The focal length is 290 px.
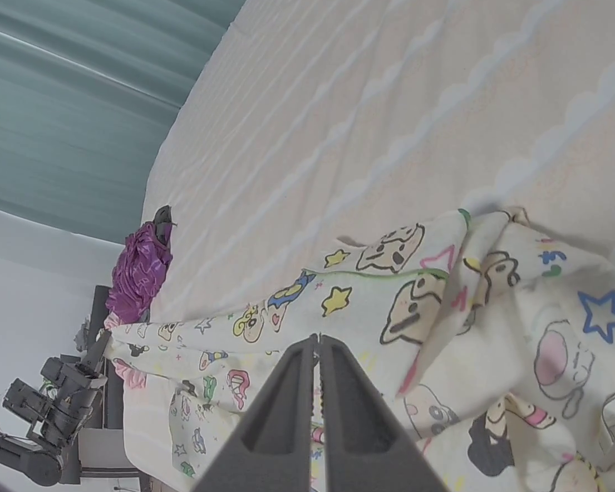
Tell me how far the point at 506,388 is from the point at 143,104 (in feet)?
6.245

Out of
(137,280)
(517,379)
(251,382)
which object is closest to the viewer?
(517,379)

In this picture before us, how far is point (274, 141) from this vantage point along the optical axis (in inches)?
15.00

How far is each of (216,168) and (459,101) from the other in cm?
48.3

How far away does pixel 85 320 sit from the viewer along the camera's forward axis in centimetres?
215.6

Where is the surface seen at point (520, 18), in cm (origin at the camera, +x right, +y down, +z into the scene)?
(15.5, -15.4, 13.4)

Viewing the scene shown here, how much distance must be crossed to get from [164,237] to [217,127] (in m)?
0.337

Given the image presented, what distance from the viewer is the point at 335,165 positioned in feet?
0.894

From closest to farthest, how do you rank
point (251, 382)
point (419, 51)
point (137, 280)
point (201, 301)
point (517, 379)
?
point (517, 379), point (419, 51), point (251, 382), point (201, 301), point (137, 280)

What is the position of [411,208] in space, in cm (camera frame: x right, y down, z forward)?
(7.5, -2.5, 20.2)

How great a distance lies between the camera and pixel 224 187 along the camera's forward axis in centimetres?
49.5

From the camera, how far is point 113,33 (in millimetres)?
1036

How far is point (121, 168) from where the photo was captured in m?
1.778

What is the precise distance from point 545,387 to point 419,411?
0.078 m

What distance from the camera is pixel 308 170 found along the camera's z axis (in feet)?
1.005

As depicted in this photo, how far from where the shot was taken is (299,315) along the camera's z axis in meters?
0.190

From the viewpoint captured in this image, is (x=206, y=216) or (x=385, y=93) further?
(x=206, y=216)

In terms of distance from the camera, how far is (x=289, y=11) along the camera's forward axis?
462 millimetres

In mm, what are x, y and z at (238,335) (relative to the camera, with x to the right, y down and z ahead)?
(-61, 81, 255)

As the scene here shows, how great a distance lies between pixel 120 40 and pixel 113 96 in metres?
0.350

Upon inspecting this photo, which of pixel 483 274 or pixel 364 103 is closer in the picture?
pixel 483 274

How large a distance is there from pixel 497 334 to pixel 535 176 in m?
0.092

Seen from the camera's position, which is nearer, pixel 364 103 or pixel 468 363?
pixel 468 363
